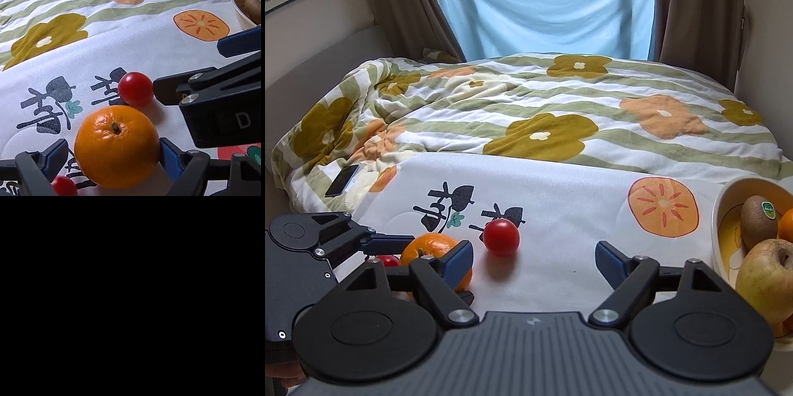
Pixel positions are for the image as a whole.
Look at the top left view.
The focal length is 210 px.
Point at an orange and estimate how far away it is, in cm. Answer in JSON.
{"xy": [116, 146], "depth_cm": 11.6}
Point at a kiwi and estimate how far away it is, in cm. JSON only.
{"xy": [258, 8], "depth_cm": 23.9}
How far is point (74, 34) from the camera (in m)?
0.562
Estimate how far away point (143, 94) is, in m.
0.184
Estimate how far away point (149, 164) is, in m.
0.121
